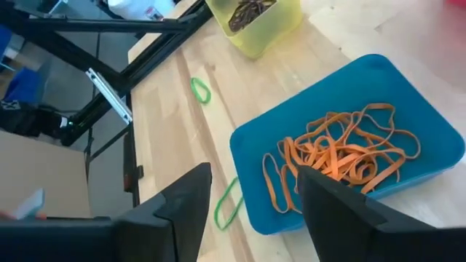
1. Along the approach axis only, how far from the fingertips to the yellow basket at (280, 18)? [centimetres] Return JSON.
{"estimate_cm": 31.3}
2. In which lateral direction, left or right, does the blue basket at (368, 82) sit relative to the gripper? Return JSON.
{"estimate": "right"}
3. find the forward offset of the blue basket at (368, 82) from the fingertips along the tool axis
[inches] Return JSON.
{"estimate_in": 6.4}
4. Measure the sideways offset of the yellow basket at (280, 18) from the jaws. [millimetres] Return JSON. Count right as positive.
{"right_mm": 61}
